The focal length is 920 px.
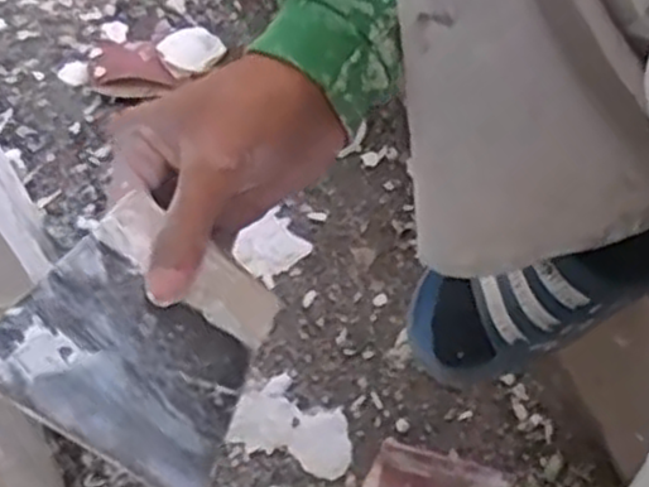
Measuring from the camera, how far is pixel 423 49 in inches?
15.45

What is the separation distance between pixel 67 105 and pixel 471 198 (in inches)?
26.65

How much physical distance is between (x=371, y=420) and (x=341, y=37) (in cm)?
51.1

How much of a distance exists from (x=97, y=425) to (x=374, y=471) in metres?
0.48

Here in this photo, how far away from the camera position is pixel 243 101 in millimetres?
392

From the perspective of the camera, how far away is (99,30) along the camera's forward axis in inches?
43.11

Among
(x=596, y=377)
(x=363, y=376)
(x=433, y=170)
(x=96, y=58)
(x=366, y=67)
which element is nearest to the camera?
(x=366, y=67)

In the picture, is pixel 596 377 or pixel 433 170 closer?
pixel 433 170

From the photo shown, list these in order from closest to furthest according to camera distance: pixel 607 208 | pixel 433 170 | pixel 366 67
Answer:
pixel 366 67, pixel 433 170, pixel 607 208

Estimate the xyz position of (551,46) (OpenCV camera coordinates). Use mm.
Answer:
(94, -82, 384)

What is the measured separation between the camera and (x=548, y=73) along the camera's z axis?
1.300 feet

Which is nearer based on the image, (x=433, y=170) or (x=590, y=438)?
(x=433, y=170)

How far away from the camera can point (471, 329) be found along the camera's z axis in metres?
0.62

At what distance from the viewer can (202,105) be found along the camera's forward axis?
394 mm

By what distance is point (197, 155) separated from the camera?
0.38 meters

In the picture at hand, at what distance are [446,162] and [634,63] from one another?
102mm

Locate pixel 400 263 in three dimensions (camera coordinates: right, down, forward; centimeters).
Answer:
(7.6, 2.0, 91.1)

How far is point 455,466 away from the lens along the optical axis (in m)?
0.78

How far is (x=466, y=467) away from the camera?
778 millimetres

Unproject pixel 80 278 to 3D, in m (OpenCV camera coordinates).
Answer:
(-0.098, 0.014, 0.374)

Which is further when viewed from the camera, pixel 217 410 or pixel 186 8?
pixel 186 8

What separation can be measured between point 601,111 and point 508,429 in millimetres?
460

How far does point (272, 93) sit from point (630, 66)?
0.492 ft
